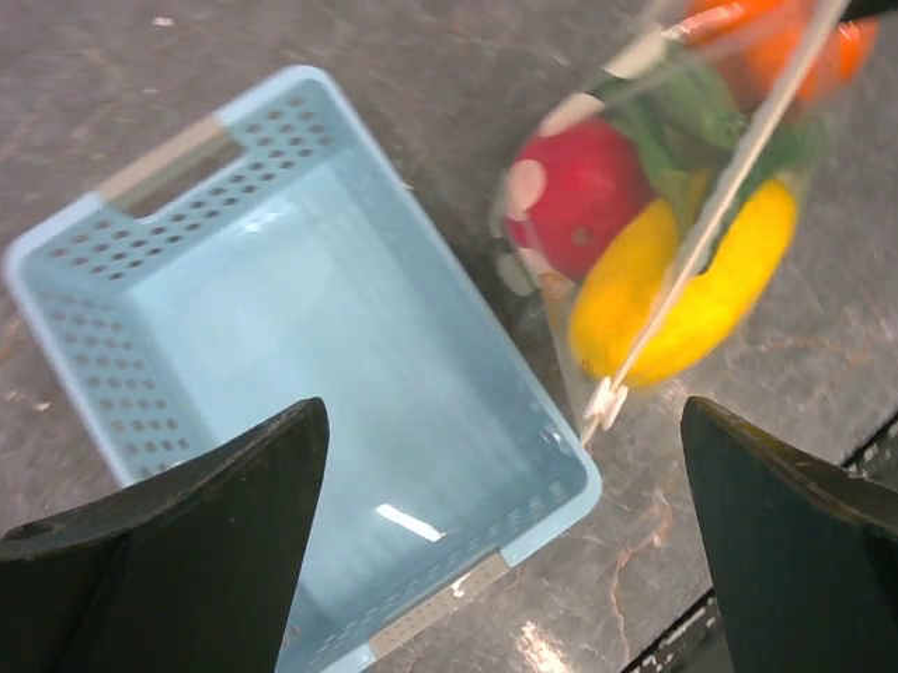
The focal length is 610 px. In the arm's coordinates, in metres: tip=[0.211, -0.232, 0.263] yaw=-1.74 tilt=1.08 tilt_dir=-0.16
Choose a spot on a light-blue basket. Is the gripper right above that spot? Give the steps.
Light-blue basket: pixel (270, 295)
Going straight down, the gripper lands at: (521, 441)
Gap right in the image ≈ -0.168 m
Gap up in the image ≈ 0.099 m
Image right, in the arm's axes = (cos(yaw), sin(yaw)) = (cos(-1.74), sin(-1.74)) = (-0.168, -0.986)
Image up, in the arm's axes = (-sin(yaw), cos(yaw)) = (0.986, -0.168)
Move = gap right × image right + gap up × image up = -0.168 × (-0.168, -0.986) + 0.099 × (0.986, -0.168) = (0.126, 0.149) m
Target = tip + move = (0.211, -0.232) + (0.126, 0.149) = (0.337, -0.083) m
Length of the move = √(0.126² + 0.149²) = 0.195 m
Lined up (within 0.02 m)? 0.195 ≥ 0.02, so no
